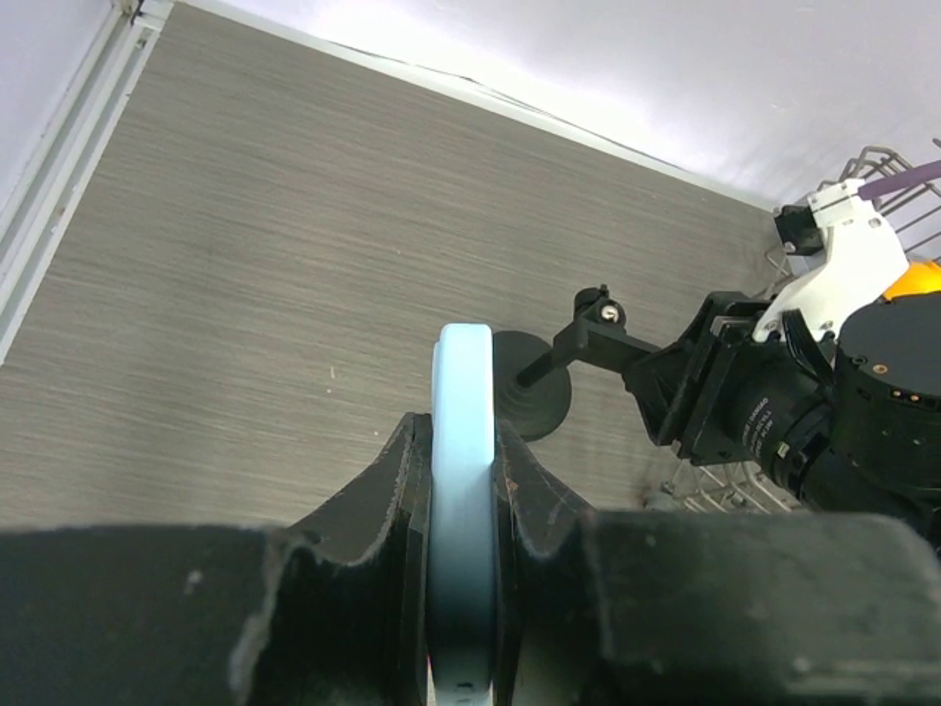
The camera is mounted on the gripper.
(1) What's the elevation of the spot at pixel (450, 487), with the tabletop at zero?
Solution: 399mm
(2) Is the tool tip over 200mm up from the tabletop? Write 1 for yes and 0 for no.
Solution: 1
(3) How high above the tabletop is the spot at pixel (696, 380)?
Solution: 253mm
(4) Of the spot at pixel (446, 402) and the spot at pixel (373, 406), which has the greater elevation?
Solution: the spot at pixel (446, 402)
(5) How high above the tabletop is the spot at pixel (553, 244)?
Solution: 0mm
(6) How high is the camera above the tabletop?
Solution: 500mm
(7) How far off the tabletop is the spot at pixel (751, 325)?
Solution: 293mm
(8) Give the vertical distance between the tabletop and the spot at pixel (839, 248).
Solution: 338mm
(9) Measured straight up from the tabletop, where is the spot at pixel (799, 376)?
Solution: 296mm
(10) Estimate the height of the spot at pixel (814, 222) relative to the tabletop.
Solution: 336mm
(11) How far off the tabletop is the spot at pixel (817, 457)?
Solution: 306mm
